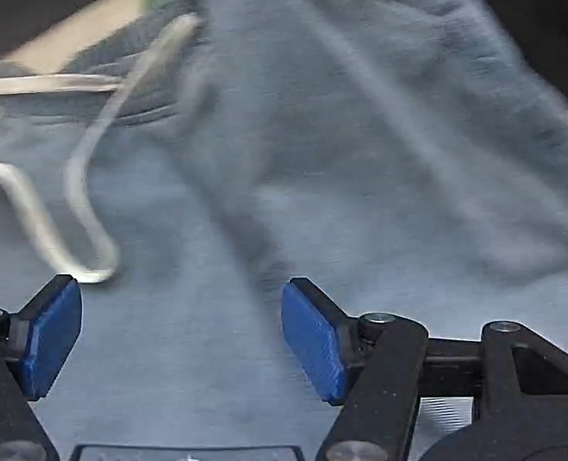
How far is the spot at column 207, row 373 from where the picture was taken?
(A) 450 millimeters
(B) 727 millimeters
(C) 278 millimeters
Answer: (C)
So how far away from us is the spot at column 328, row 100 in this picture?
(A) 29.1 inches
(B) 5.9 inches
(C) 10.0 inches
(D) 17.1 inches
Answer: (C)
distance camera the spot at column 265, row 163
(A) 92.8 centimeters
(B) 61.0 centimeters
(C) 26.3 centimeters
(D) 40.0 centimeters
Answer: (C)
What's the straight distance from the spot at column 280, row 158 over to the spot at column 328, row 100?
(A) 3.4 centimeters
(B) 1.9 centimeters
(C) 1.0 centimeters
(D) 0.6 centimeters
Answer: (A)
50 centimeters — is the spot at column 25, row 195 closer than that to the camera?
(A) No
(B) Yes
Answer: (B)
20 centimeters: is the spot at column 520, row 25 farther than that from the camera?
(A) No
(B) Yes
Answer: (B)
